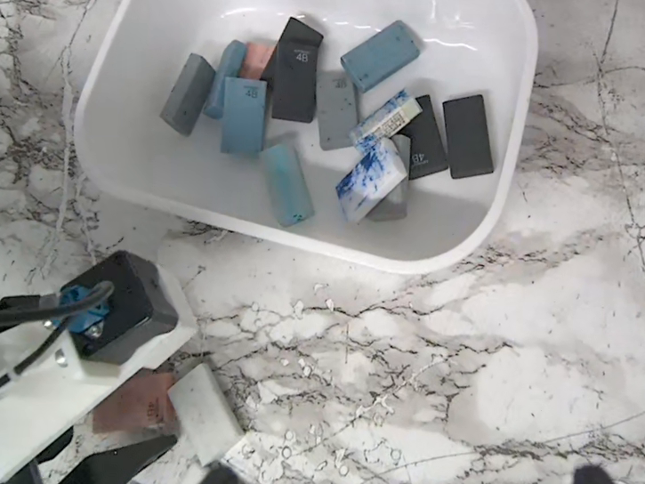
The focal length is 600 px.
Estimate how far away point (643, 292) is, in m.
0.325
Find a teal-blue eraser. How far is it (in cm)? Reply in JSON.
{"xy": [244, 93], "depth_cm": 37.1}
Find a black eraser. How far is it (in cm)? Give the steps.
Location: (463, 112)
Endpoints: (461, 97), (472, 175)
Size in the image = √((472 - 461)² + (175 - 97)²) = 79 px
Real size ≈ 4.5 cm
Depth = focal length · real size / size in the image = 600 · 4.5 / 79 = 34.2 cm
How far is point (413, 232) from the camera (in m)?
0.350
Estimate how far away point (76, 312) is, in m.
0.227
